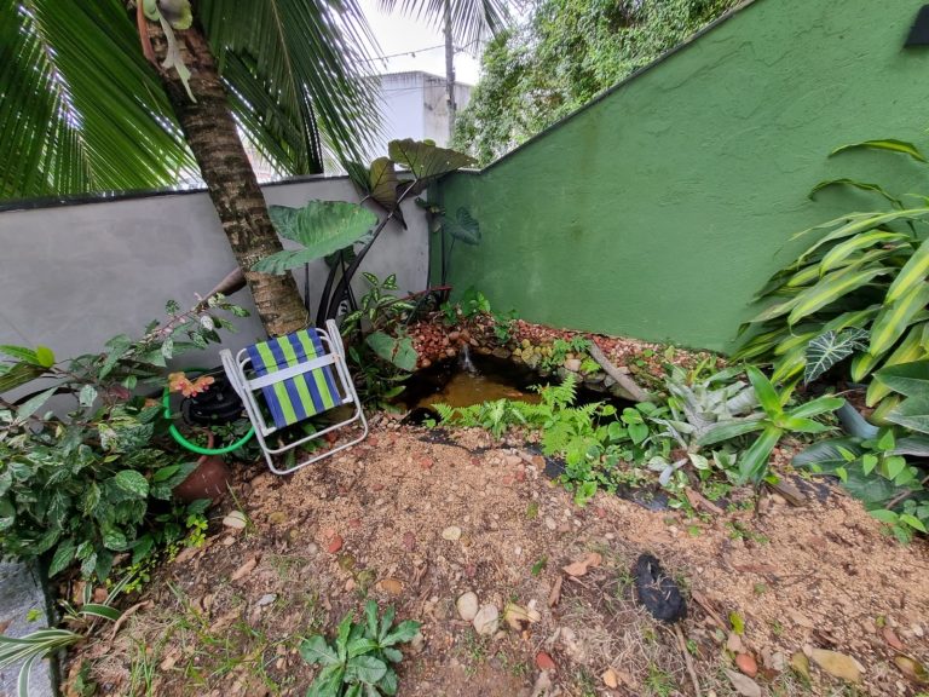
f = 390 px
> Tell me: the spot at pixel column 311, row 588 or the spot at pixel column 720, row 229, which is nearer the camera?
spot at pixel column 311, row 588
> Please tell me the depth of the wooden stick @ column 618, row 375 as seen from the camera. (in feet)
6.0
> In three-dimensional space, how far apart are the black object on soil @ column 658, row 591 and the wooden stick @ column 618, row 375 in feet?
3.3
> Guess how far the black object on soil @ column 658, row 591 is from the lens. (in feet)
3.2
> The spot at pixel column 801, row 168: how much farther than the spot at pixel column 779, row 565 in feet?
1.2
